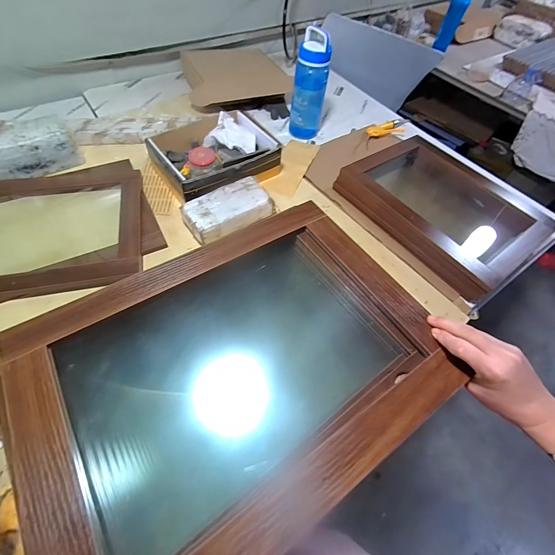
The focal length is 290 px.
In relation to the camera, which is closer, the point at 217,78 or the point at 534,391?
the point at 534,391

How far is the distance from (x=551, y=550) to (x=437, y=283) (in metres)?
1.323

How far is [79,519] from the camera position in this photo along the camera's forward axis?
0.831 ft

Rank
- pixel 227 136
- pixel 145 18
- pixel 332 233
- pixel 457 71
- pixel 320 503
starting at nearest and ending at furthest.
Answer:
pixel 320 503, pixel 332 233, pixel 227 136, pixel 145 18, pixel 457 71

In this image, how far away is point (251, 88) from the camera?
1.100 meters

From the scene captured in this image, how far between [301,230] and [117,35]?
110.1 centimetres

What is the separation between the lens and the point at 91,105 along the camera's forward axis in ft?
3.358

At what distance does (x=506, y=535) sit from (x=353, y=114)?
5.942ft

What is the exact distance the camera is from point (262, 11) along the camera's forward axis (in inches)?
46.36

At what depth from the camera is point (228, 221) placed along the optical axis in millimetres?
692

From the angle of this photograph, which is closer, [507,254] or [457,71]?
[507,254]

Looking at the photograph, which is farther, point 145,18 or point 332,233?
point 145,18

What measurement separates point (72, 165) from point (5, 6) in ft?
1.569

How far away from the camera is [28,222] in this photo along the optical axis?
2.317 feet

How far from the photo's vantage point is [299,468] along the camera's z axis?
11.39 inches

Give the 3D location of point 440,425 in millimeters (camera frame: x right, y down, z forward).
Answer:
(758, 690, 1356)

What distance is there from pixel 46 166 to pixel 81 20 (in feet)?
1.779

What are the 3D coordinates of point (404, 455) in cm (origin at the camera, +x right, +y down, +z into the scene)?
(56.1, 78.9, 128.7)

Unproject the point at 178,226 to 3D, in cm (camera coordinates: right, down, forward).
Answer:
(-25.0, -12.8, 73.4)

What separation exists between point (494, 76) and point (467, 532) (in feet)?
6.757

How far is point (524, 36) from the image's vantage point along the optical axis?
1.701 meters

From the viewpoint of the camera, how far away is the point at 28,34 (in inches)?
34.46

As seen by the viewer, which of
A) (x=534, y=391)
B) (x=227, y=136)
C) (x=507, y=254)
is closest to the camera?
(x=534, y=391)
